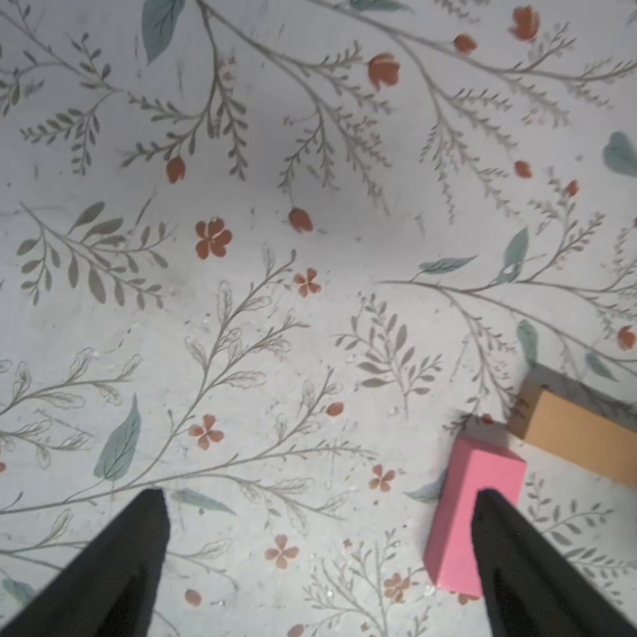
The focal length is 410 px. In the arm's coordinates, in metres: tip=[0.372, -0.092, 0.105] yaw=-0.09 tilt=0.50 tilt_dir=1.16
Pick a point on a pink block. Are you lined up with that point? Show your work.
Pink block: pixel (482, 466)
Where the gripper would land: (284, 398)
Error right in the image ~ 0.086 m
Error up in the image ~ -0.028 m
Image right, in the arm's axes = (cos(yaw), sin(yaw)) = (cos(-0.09), sin(-0.09)) = (0.996, -0.090)
Image up, in the arm's axes = (-sin(yaw), cos(yaw)) = (0.090, 0.996)
Move = error right * image right + error up * image up = 0.086 * (0.996, -0.090) + (-0.028) * (0.090, 0.996) = (0.083, -0.036) m
Target = tip + move = (0.372, -0.092) + (0.083, -0.036) = (0.455, -0.128) m
Length of the move = sqrt(0.083**2 + (-0.036)**2) = 0.090 m
Lined up (within 0.02 m)? 0.090 >= 0.02, so no
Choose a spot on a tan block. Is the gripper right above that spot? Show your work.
Tan block: pixel (550, 423)
Where the gripper would land: (284, 398)
Error right in the image ~ 0.120 m
Error up in the image ~ -0.012 m
Image right, in the arm's axes = (cos(yaw), sin(yaw)) = (cos(-0.09), sin(-0.09)) = (0.996, -0.090)
Image up, in the arm's axes = (-sin(yaw), cos(yaw)) = (0.090, 0.996)
Move = error right * image right + error up * image up = 0.120 * (0.996, -0.090) + (-0.012) * (0.090, 0.996) = (0.118, -0.023) m
Target = tip + move = (0.372, -0.092) + (0.118, -0.023) = (0.490, -0.115) m
Length of the move = sqrt(0.118**2 + (-0.023)**2) = 0.120 m
Lined up (within 0.02 m)? 0.120 >= 0.02, so no
